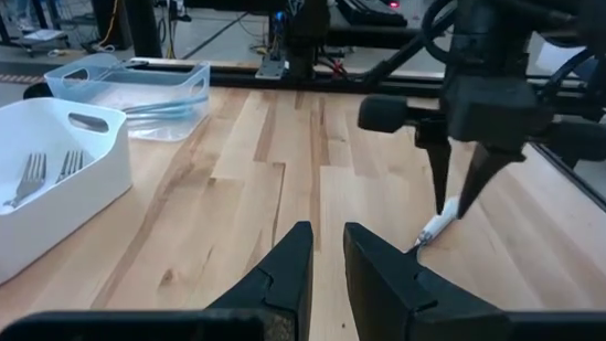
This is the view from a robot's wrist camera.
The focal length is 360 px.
Question: In this picture, how far from the camera is the white handle at 438,225?
Answer: Close to 14.0 in.

Question: For the point at 202,87 and the point at 321,290, whose distance to the camera is larger?
Answer: Farther: the point at 202,87

Question: Out of the point at 105,210 and the point at 49,18, which is closer in?
Answer: That would be the point at 105,210.

Question: Which is at a greater distance from the camera, the point at 296,93 or the point at 498,205?
Answer: The point at 296,93 is farther.

Question: What's the distance to the point at 10,269 from the camera position?
Answer: The depth is 10.9 in.

